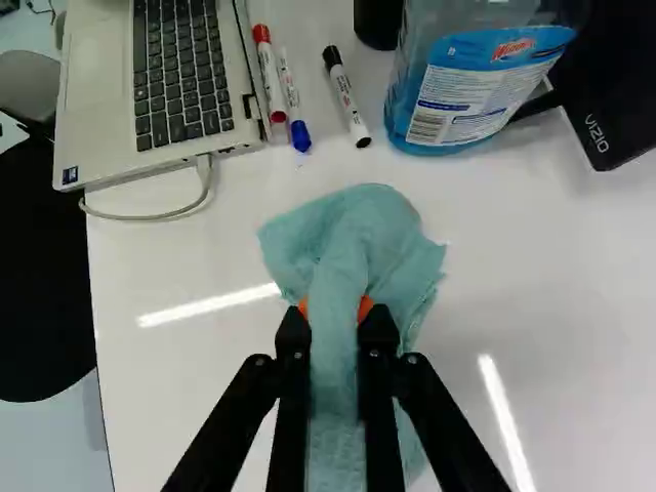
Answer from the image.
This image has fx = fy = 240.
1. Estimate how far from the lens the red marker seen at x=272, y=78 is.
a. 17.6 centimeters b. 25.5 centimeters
b
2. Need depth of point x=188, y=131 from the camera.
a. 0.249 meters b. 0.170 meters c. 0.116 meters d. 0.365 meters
a
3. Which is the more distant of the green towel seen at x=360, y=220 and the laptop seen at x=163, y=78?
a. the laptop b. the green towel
a
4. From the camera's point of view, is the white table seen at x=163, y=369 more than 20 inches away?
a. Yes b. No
b
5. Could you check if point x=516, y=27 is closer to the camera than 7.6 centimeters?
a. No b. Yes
a
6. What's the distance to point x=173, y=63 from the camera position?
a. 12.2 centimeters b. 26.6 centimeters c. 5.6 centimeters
b
